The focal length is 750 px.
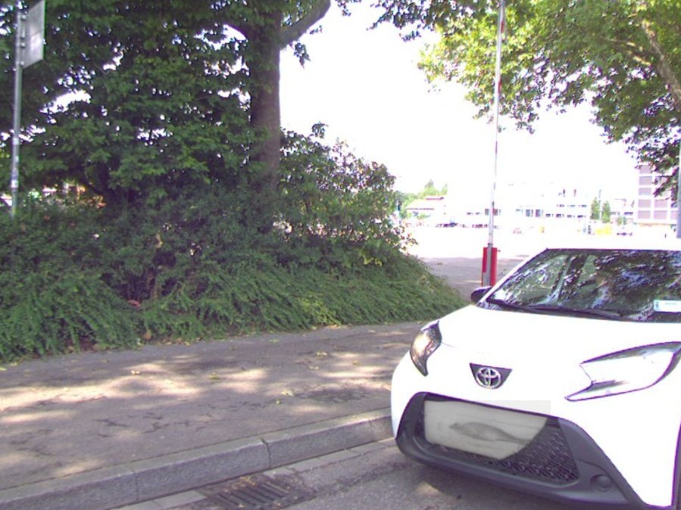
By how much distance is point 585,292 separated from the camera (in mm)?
6358

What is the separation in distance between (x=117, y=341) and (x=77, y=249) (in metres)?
1.87

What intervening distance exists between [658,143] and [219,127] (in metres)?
24.4

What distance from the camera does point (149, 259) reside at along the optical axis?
27.9 feet

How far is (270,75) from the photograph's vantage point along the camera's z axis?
10179 millimetres

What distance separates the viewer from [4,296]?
6835mm

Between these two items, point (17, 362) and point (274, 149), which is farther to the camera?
point (274, 149)

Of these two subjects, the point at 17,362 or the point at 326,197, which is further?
the point at 326,197

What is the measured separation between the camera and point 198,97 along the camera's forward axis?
29.7ft

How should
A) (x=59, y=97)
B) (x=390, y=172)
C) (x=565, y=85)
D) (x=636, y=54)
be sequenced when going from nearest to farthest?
(x=59, y=97), (x=390, y=172), (x=636, y=54), (x=565, y=85)

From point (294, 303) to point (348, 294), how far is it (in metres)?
1.13

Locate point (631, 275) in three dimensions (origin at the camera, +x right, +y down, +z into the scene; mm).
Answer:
(2115, 146, 5823)

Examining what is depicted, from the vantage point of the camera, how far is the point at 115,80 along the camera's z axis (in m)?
8.17

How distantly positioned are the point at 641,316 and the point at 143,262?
5.89m

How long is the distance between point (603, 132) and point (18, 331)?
25.4m

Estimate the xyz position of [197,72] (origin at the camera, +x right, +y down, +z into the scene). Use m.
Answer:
(-1.98, -2.42, 10.14)

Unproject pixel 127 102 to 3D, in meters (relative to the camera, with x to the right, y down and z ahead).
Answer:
(-2.43, -1.67, 8.32)

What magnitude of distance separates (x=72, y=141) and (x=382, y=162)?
4.98 m

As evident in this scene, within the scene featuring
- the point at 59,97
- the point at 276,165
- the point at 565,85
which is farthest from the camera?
the point at 565,85

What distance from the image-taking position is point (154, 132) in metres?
8.59

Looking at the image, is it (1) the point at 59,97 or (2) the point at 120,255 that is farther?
(1) the point at 59,97

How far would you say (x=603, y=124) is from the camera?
28.7m

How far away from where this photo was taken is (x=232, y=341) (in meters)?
8.46
